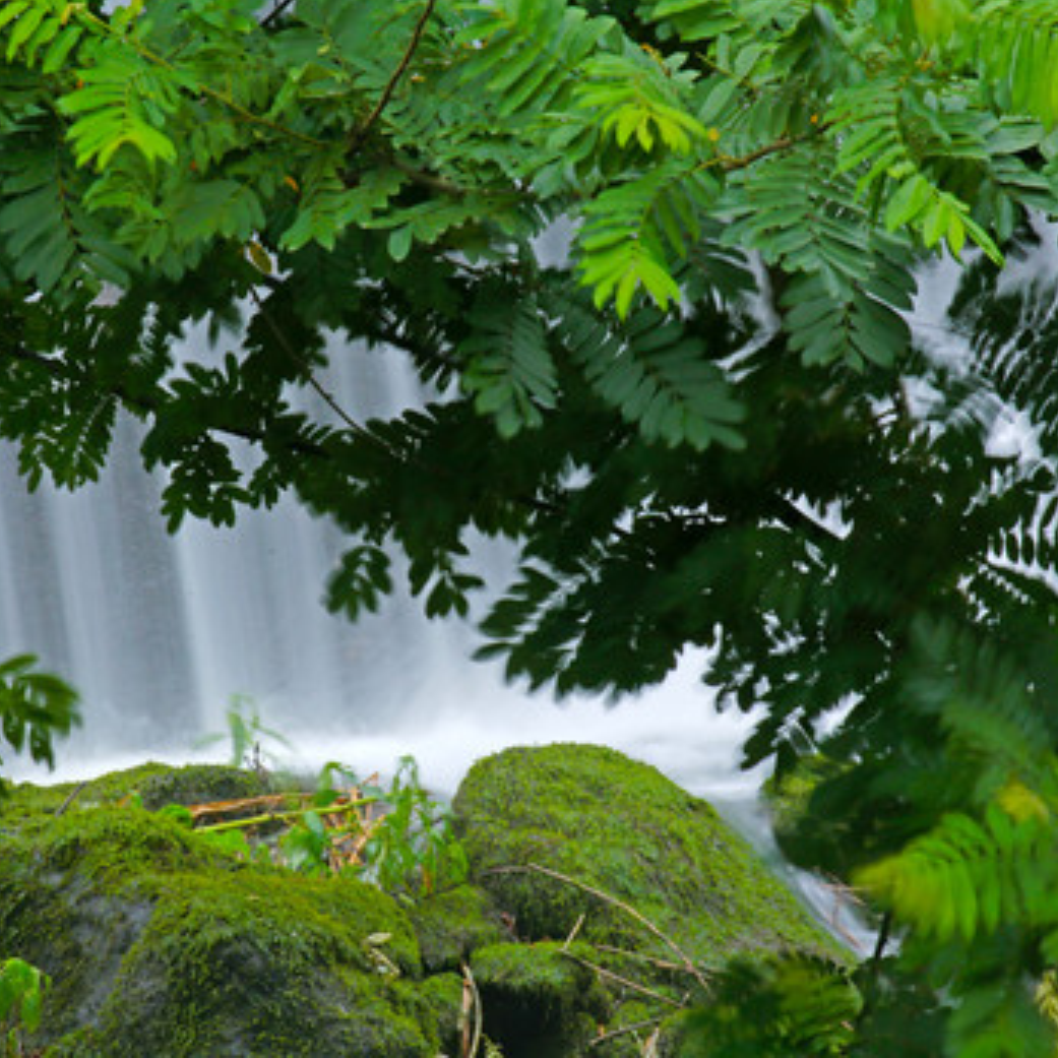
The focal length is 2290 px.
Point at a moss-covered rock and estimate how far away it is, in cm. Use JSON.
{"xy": [10, 910], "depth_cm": 400.4}
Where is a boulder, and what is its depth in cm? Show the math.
Position in the image: (620, 858)
Opposite edges: (458, 794), (843, 952)
Apparent size = √((843 - 458)² + (952 - 794)²) = 416 px
Real size ≈ 81.4 cm
Distance = focal length · real size / apparent size = 2290 · 81.4 / 416 = 448.1 cm
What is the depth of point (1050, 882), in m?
1.81
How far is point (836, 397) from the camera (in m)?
2.03
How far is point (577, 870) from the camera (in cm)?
444.7
